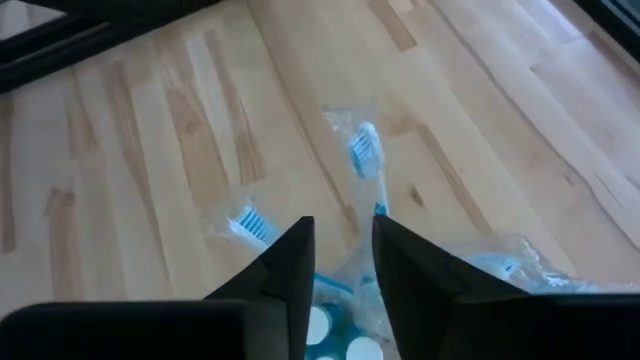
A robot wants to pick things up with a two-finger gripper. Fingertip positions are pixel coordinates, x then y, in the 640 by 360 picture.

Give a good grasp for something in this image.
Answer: [[239, 258], [288, 213]]

